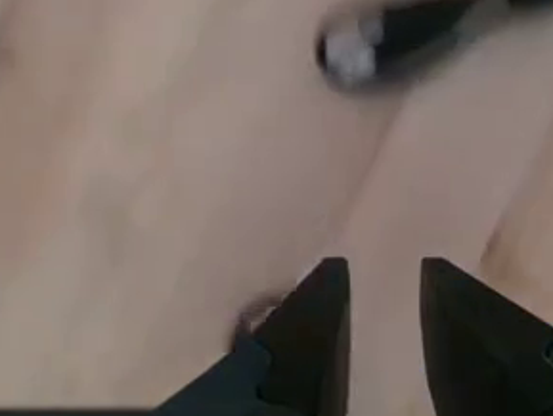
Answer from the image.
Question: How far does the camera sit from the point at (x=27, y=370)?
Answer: 23 centimeters

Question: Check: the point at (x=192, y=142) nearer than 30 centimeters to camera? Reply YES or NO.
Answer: YES

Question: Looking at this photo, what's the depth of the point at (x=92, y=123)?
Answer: 22 centimeters

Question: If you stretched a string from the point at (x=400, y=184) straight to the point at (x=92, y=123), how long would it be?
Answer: 11 centimeters

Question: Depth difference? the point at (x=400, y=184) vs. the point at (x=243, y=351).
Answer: 14 centimeters

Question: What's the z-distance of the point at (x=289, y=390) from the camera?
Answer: 6 centimeters

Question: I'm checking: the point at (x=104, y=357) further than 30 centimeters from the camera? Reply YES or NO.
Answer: NO

